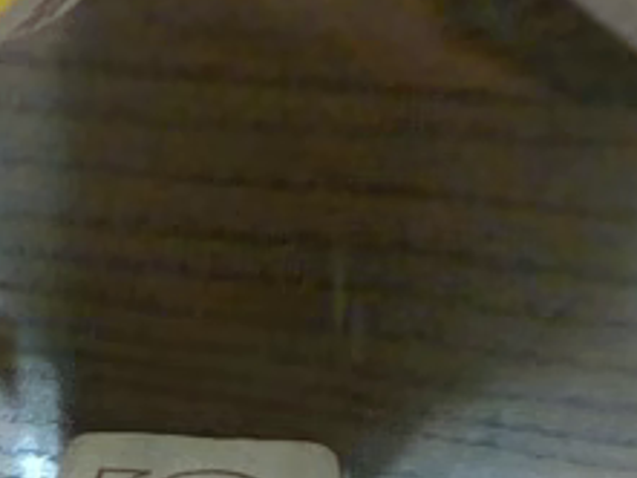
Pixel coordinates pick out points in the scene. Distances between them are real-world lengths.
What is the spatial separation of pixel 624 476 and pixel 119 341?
57mm

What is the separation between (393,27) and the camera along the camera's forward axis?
92mm

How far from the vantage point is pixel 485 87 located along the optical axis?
0.09 meters

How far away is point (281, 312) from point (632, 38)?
4.2cm

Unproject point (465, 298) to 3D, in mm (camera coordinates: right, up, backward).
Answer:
(15, -6, -100)

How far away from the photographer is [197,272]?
0.10 m

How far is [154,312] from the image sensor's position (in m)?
0.10

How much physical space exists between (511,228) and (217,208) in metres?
0.03

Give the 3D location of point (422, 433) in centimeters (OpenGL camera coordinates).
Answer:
(1.1, -2.1, -10.5)

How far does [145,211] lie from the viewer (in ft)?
0.32

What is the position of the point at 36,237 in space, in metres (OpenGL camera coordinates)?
(-0.030, 0.000, -0.096)

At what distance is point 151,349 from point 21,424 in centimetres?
1.8

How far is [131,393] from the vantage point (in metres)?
0.10

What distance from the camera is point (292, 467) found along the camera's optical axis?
99mm

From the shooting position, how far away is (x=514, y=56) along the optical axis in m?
0.09

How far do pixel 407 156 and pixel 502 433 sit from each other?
33mm

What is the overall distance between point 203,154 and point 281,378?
0.03 m

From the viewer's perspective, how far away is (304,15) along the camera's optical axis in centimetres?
9.1
